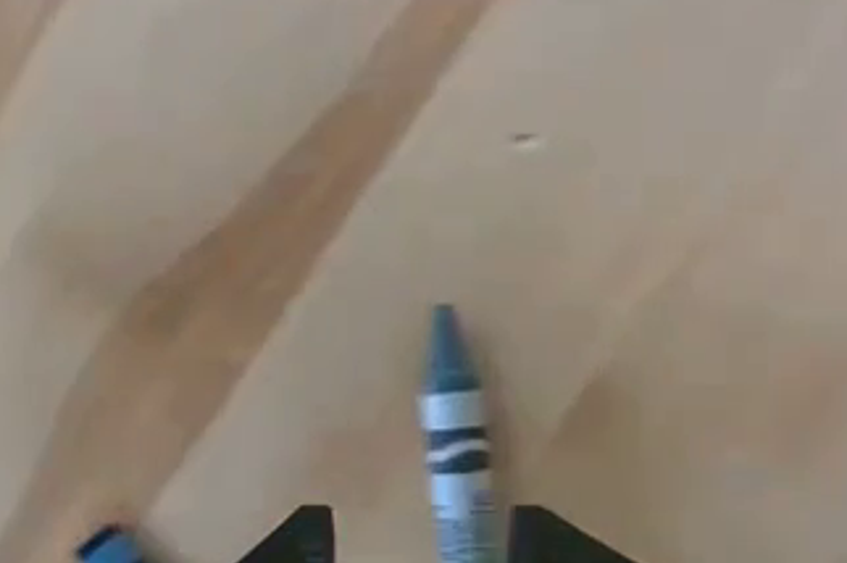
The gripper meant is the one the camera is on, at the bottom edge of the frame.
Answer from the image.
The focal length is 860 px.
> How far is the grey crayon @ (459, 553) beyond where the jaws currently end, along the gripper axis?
0.012 m along the approach axis.
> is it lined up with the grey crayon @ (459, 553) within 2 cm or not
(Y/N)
Y
